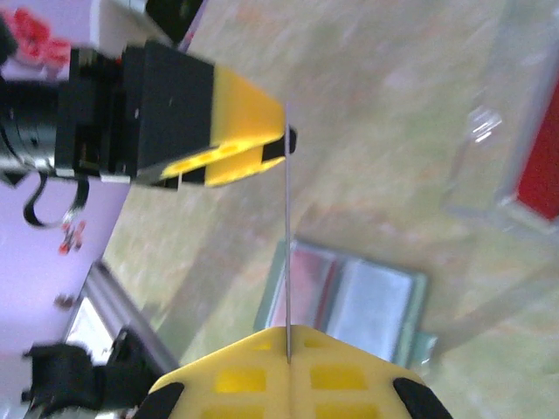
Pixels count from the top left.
* **range to the card holder at (371, 301):** 28.1 centimetres.
* **camera-nearest of the point at (203, 204) and the point at (477, 64):** The point at (477, 64).
* **more distant of the point at (5, 230) / the point at (491, 208):** The point at (5, 230).
* **camera depth of the point at (489, 276):** 23.8 centimetres.
* **closer to camera (the point at (158, 264) vs the point at (220, 132)):** The point at (220, 132).
* **measured distance the card holder at (371, 301) to the point at (220, 132):** 20.1 centimetres.
